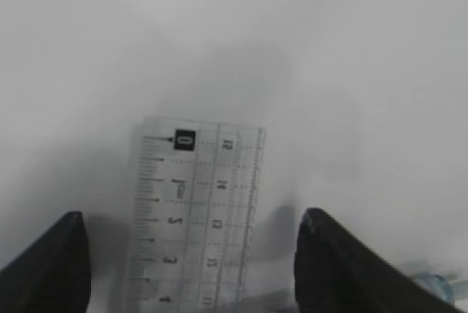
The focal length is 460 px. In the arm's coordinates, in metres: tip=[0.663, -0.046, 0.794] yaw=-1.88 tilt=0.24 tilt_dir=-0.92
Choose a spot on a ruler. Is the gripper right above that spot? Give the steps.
Ruler: at (198, 230)
Where the gripper would land: (189, 220)
Offset right in the image ≈ 0.003 m
Offset up in the image ≈ -0.002 m
Image right, in the arm's axes = (cos(yaw), sin(yaw)) = (cos(-1.88), sin(-1.88)) = (-0.304, -0.953)
Image up, in the arm's axes = (-sin(yaw), cos(yaw)) = (0.953, -0.304)
Move = offset right * image right + offset up * image up = 0.003 * (-0.304, -0.953) + (-0.002) * (0.953, -0.304) = (-0.003, -0.002) m
Goal = tip + move = (0.663, -0.046) + (-0.003, -0.002) = (0.660, -0.048) m
Distance to move = sqrt((-0.003)^2 + (-0.002)^2) = 0.004 m
Lined up (within 0.02 m)? 0.004 < 0.02, so yes
